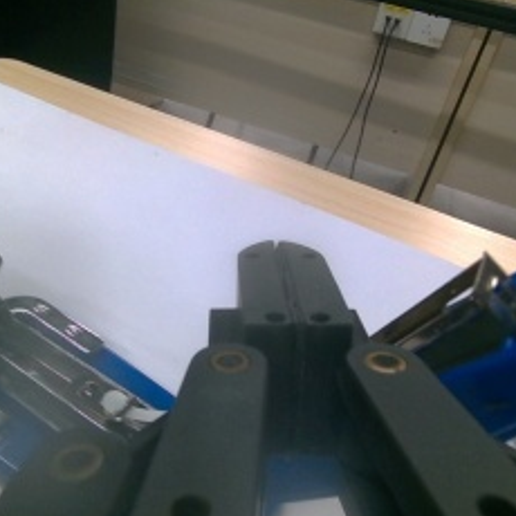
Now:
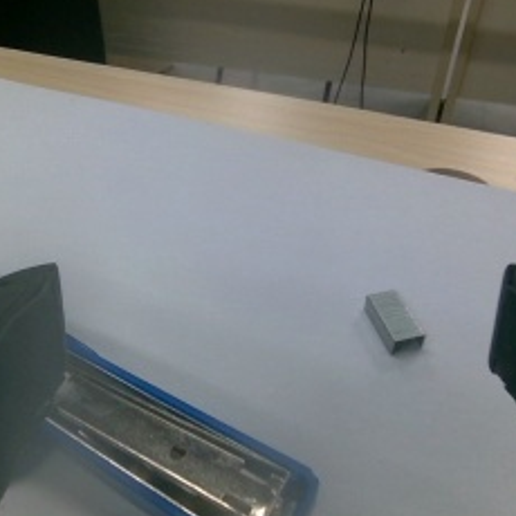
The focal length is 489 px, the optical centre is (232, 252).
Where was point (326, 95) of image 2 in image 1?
[311, 157]
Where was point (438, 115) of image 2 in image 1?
[418, 196]
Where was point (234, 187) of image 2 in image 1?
[345, 281]
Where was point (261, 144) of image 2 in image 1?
[358, 237]
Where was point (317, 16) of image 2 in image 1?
[321, 85]
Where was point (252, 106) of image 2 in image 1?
[322, 186]
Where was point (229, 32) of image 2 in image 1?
[234, 83]
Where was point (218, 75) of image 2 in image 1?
[209, 119]
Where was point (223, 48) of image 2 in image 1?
[224, 96]
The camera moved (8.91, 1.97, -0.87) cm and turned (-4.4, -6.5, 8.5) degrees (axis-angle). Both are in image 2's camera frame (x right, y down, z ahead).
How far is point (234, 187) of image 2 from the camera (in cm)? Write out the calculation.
Match in image 1: (345, 281)
Lens distortion: small
Corrected for the turn = (345, 281) rotated by (4.4, 6.5, -8.5) degrees = (405, 222)
Disparity in x = 405 - 234 = 171 px
Pixels from centre = 405 - 232 = 173 px
Depth = (focal length * move right - pixels from centre * move ahead) / disparity = (489 * 8.91 - 173 * (-0.87)) / 171 = (4356.99 - (-150.51)) / 171 = 4507.5 / 171 = 26.4 cm
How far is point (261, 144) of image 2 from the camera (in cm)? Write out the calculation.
Match in image 1: (358, 237)
Lens distortion: small
Corrected for the turn = (358, 237) rotated by (4.4, 6.5, -8.5) degrees = (413, 175)
Disparity in x = 413 - 261 = 152 px
Pixels from centre = 413 - 232 = 181 px
Depth = (focal length * move right - pixels from centre * move ahead) / disparity = (489 * 8.91 - 181 * (-0.87)) / 152 = (4356.99 - (-157.47)) / 152 = 4514.46 / 152 = 29.7 cm
